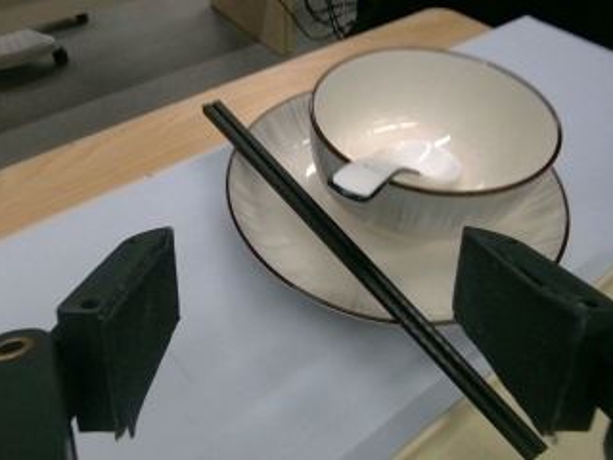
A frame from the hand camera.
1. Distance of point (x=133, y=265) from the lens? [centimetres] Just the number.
7.6
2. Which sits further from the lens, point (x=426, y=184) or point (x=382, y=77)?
point (x=382, y=77)
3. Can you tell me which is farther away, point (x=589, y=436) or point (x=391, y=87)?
point (x=391, y=87)
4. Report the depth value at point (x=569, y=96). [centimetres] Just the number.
34.0
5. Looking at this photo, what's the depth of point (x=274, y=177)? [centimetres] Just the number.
21.6
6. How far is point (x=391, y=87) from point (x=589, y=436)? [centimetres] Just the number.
18.7
